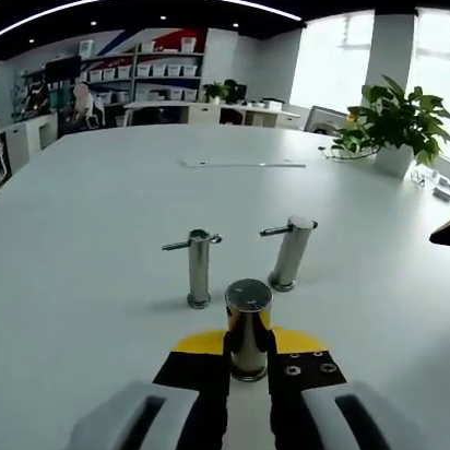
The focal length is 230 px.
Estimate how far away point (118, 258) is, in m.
0.198
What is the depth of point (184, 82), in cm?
420.8
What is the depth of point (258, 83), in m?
4.761
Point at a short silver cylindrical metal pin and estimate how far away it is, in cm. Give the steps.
Pixel: (248, 296)
Endpoints: (228, 329), (269, 329)
Span in the image = 269 − 228 = 41 px
Real span ≈ 1.8 cm
Depth = focal length × real span ÷ span in the image = 230 × 1.8 ÷ 41 = 10.1 cm
